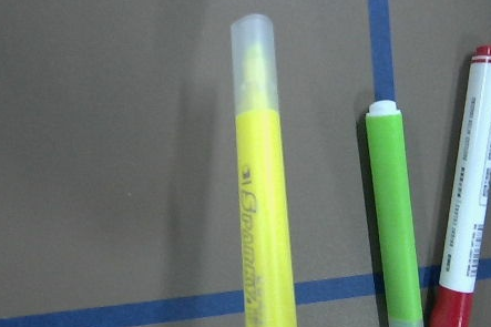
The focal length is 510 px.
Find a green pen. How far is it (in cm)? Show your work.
Pixel: (385, 120)
Edges: (380, 245), (413, 242)
Span in pixels = √((413 − 380)² + (245 − 242)²) = 33 px
Actual span ≈ 1.4 cm
Distance from the camera = focal length × actual span / span in pixels = 510 × 1.4 / 33 = 21.6 cm
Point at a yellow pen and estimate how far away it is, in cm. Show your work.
Pixel: (268, 287)
Edges: (240, 203), (286, 199)
Span in pixels = √((286 − 240)² + (203 − 199)²) = 46 px
Actual span ≈ 1.4 cm
Distance from the camera = focal length × actual span / span in pixels = 510 × 1.4 / 46 = 15.5 cm
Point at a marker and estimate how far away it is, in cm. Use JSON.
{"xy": [449, 325], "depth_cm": 23.2}
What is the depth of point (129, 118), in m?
0.217
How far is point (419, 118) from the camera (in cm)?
24.0
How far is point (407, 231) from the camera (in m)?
0.226
